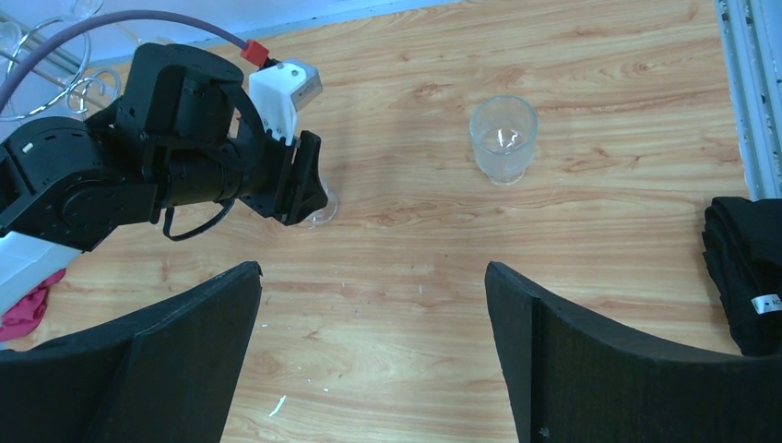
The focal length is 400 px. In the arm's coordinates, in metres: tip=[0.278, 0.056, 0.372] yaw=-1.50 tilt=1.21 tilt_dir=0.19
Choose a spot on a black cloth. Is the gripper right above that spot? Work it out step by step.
Black cloth: at (742, 234)
Spot straight below the gripper: (467, 326)
Offset right in the image ~ 0.266 m
Offset up in the image ~ 0.075 m
Image right, in the arm's axes = (cos(yaw), sin(yaw)) = (cos(-1.50), sin(-1.50)) = (0.071, -0.997)
Image up, in the arm's axes = (-sin(yaw), cos(yaw)) = (0.997, 0.071)
Move = offset right * image right + offset up * image up = 0.266 * (0.071, -0.997) + 0.075 * (0.997, 0.071) = (0.094, -0.260) m
New position = tip + move = (0.278, 0.056) + (0.094, -0.260) = (0.372, -0.204) m
Length of the move = sqrt(0.094**2 + (-0.260)**2) = 0.276 m
Lined up (within 0.02 m)? 0.276 >= 0.02, so no
